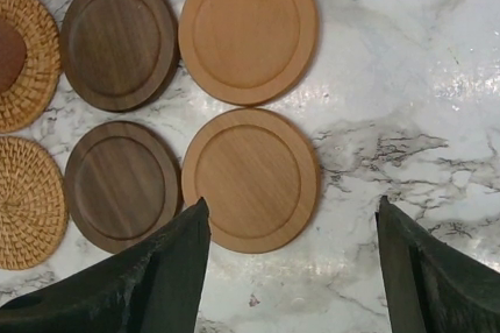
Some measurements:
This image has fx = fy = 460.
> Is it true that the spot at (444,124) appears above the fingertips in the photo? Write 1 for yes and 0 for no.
1
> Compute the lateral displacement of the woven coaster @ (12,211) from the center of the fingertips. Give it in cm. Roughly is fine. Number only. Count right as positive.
-21
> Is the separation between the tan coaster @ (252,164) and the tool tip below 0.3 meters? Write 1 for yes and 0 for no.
1
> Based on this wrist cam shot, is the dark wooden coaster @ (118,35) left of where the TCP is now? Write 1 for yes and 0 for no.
1
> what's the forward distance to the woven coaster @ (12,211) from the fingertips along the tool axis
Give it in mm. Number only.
99
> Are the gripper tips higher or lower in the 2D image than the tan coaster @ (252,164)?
lower
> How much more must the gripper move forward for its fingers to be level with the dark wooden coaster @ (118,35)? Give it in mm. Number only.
172
